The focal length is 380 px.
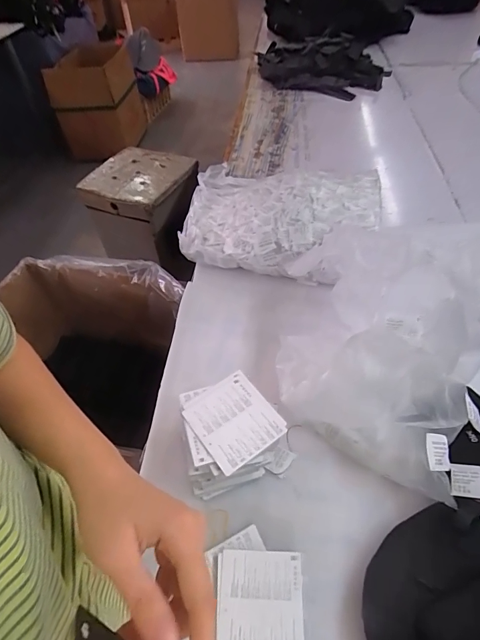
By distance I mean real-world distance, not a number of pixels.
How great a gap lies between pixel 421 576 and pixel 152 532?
33.7 centimetres

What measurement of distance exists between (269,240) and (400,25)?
1.464 metres

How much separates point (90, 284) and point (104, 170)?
0.884 metres

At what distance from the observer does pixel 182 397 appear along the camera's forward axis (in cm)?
49.2

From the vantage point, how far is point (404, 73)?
145.6cm

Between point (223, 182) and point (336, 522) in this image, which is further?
point (223, 182)

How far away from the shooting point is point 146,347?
50.50 inches

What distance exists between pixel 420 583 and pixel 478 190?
1.389m

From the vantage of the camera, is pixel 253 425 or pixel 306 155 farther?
pixel 306 155

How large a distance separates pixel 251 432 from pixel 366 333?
0.582 feet

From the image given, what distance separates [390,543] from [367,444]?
0.112 meters

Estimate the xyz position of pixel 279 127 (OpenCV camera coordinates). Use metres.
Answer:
(0.132, -0.641, 1.259)

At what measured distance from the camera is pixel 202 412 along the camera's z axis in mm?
474

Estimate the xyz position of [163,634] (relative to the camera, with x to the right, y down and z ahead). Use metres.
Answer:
(-0.040, 0.165, 0.199)

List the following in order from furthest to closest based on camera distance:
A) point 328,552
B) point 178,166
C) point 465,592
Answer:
point 178,166 → point 328,552 → point 465,592

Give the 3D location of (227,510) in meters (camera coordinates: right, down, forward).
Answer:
(-0.016, 0.242, 0.483)

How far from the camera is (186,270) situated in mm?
1744

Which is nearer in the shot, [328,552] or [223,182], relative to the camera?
[328,552]

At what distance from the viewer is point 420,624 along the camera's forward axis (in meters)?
0.373

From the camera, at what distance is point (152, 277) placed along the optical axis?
41.01 inches

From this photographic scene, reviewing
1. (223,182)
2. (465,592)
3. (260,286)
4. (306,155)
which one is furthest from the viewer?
(306,155)

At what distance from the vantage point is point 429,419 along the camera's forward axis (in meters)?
0.463

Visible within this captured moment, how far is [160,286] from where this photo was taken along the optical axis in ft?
3.408
